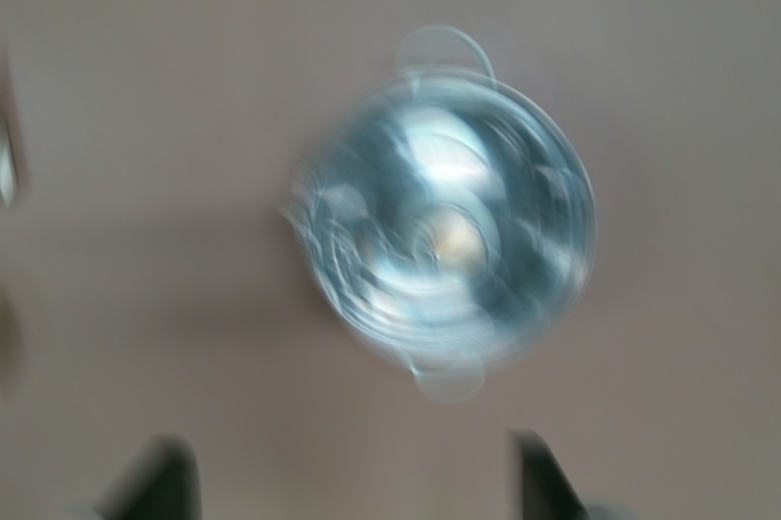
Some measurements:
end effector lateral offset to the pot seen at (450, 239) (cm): right 5.7
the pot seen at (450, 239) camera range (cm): 41.1
